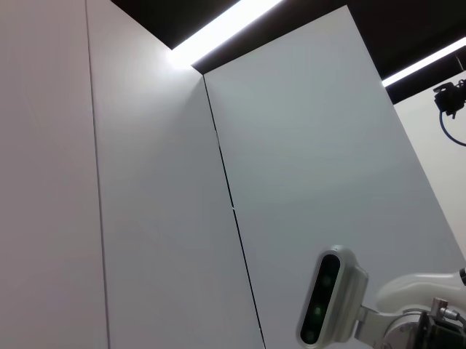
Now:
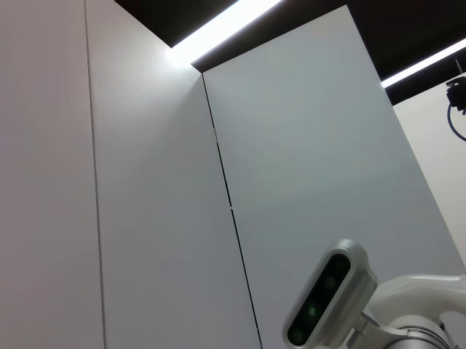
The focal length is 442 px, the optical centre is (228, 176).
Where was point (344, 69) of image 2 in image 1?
[344, 69]
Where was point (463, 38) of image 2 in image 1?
[463, 36]
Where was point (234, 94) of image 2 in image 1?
[235, 95]
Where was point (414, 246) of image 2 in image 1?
[416, 246]
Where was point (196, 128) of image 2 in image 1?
[197, 129]
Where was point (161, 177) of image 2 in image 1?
[163, 179]
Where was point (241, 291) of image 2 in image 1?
[244, 291]
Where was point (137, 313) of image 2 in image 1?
[141, 315]
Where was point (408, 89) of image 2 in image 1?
[409, 88]
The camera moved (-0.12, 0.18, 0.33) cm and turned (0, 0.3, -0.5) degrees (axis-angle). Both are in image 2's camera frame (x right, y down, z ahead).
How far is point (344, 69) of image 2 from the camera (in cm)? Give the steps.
Same point in image 1: (344, 69)
Lens distortion: small
Corrected for the turn = (344, 69) rotated by (0, -0.3, 0.5) degrees = (342, 70)
Disparity in x = 342 - 344 = -2 px, too small to triangulate
Estimated depth ~ 104.8 cm
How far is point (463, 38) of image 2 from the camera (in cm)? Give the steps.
Same point in image 1: (463, 36)
Lens distortion: small
Corrected for the turn = (463, 36) rotated by (0, -0.3, 0.5) degrees = (461, 38)
Disparity in x = 461 - 463 = -2 px, too small to triangulate
Estimated depth ~ 279.4 cm
